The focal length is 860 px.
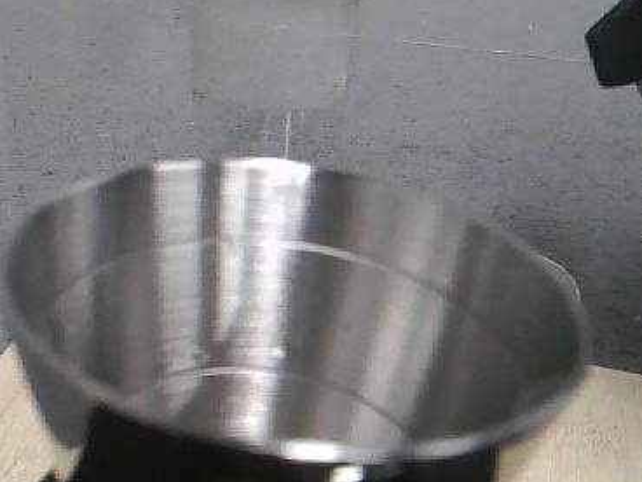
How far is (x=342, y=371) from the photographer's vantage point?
0.13 m

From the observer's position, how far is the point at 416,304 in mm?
123

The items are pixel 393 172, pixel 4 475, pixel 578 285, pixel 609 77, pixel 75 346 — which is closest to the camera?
pixel 75 346

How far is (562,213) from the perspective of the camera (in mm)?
497

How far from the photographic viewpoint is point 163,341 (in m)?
0.12

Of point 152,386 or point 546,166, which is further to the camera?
point 546,166

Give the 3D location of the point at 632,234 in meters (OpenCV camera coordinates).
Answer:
(0.168, -0.004, 0.484)

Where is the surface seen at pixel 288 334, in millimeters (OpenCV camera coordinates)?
(-5, 14, 132)

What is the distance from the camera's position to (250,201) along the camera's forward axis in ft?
0.41

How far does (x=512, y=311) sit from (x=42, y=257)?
0.189 ft

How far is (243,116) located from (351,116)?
76 millimetres

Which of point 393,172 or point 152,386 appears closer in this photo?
point 152,386

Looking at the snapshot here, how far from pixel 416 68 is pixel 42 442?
0.50 metres

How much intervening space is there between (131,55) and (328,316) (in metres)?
0.59

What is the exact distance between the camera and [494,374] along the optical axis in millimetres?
111

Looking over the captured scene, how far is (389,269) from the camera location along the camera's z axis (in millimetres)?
124

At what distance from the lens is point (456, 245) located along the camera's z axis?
4.59 inches

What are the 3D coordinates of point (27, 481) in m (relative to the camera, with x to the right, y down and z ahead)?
(-0.090, 0.073, 0.261)

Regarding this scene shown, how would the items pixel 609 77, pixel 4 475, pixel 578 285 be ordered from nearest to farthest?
1. pixel 4 475
2. pixel 609 77
3. pixel 578 285

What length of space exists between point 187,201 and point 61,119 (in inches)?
18.07

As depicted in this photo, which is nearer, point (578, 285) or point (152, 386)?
point (152, 386)

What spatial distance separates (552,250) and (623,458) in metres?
0.17

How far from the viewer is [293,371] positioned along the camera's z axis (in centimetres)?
13.3
